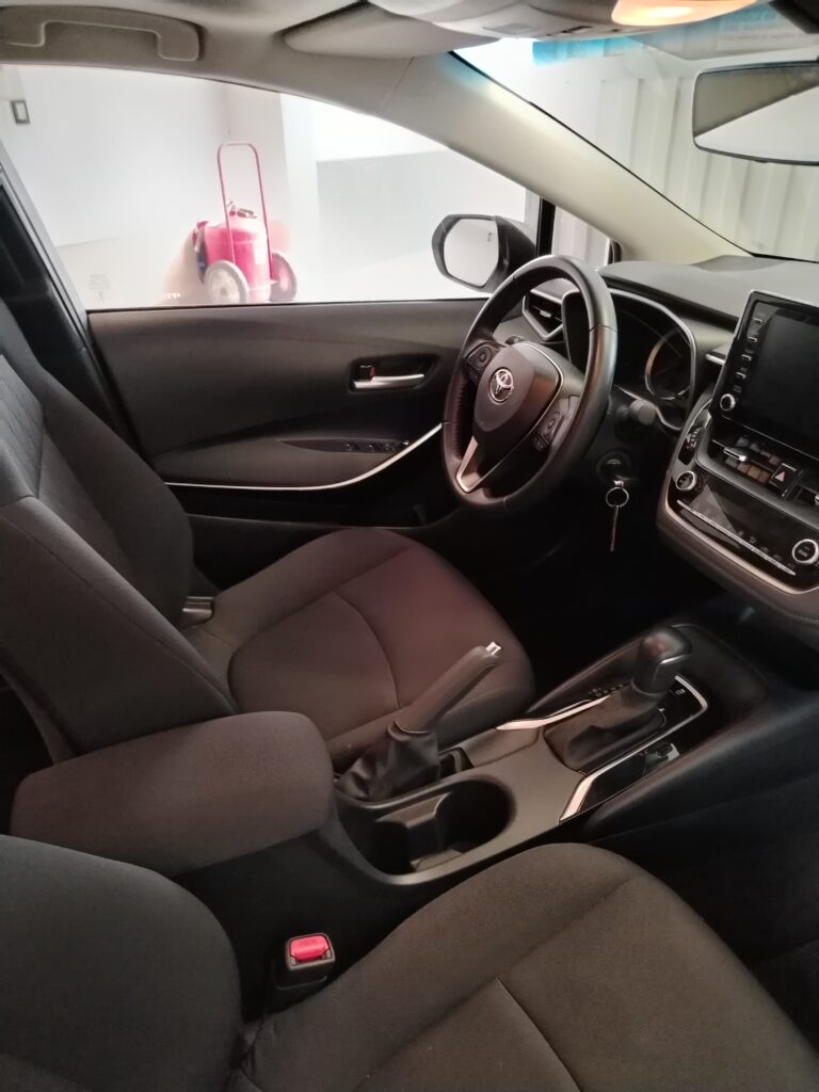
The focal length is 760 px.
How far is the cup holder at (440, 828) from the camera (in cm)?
85.0
